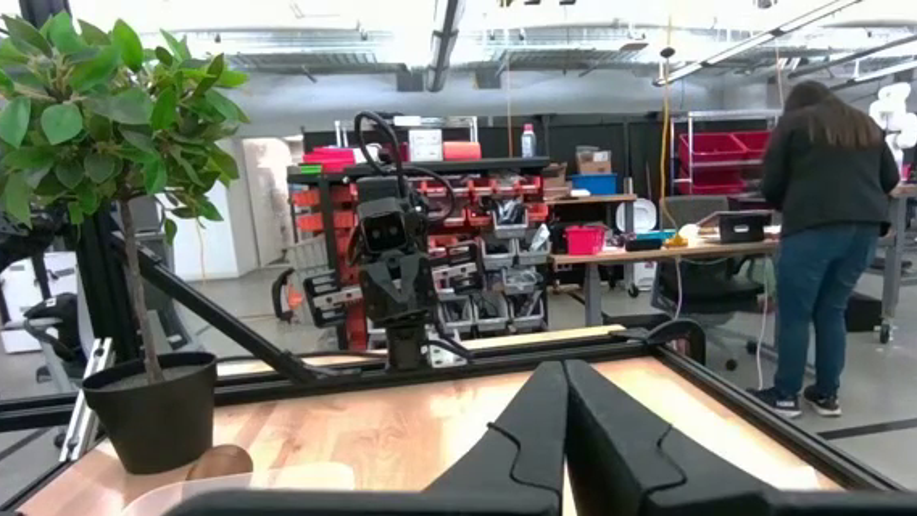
Q: What is the depth gap between the gripper fingertips and the plant, along the approach direction only? A rough figure will do.
A: about 31 cm
Q: Could you tell me how far to the left or right the plant is from the fingers? A rough figure will do.
A: left by 31 cm
